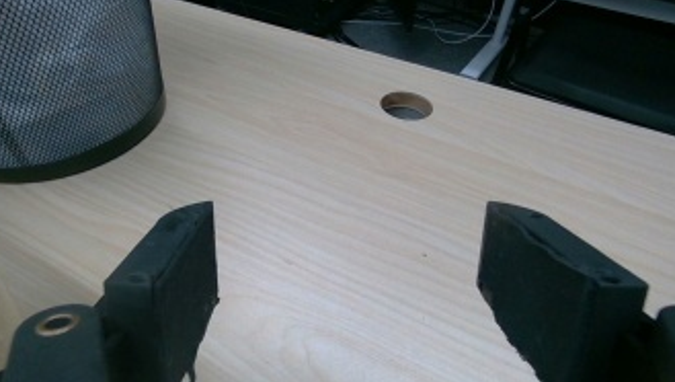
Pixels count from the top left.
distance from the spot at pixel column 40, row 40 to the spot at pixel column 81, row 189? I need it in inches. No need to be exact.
4 inches

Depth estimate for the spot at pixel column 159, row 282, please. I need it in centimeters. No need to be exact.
7 centimeters

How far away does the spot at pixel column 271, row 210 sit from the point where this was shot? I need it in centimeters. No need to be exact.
32 centimeters

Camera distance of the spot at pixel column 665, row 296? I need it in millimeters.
289 millimeters

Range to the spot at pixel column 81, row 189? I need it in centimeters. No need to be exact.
32 centimeters

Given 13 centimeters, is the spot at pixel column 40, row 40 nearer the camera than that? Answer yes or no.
no

